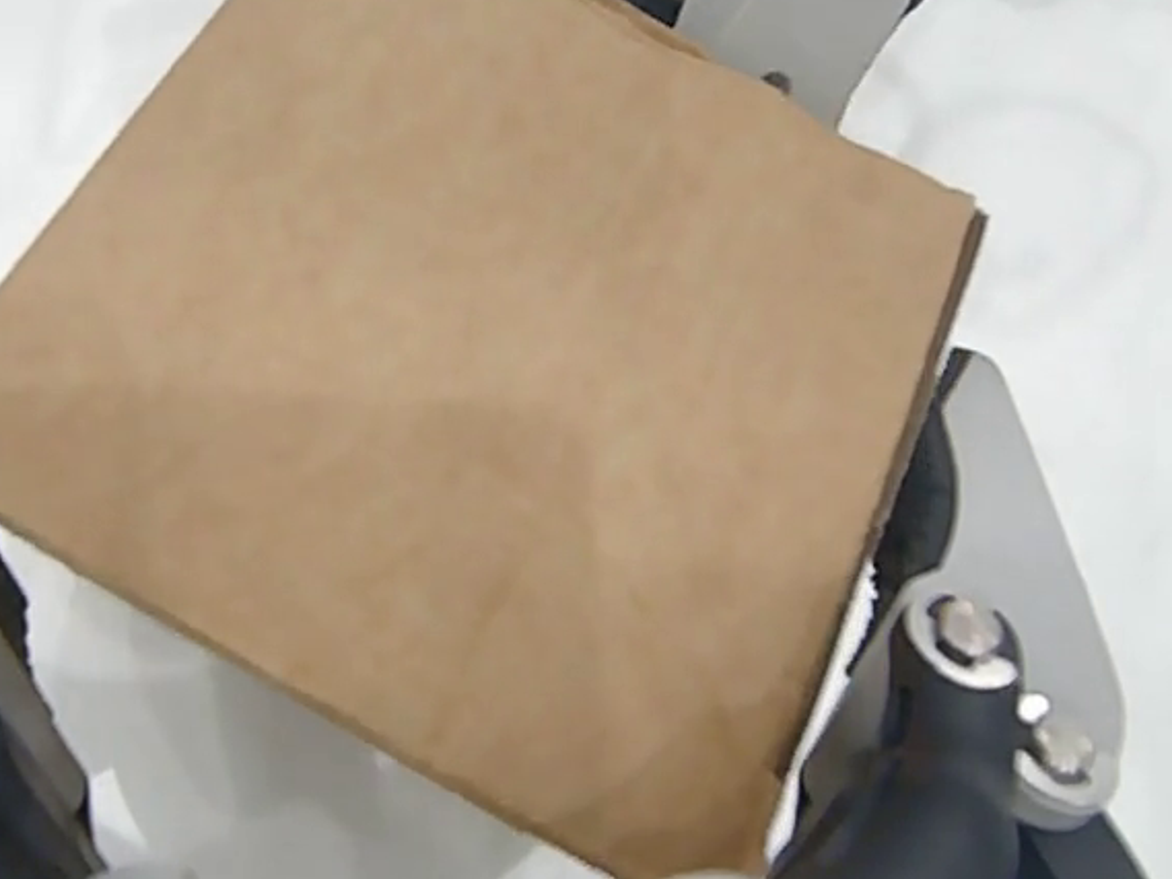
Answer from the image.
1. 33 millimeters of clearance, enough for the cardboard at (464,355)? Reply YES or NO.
NO
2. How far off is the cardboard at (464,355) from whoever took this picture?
8.5 centimeters
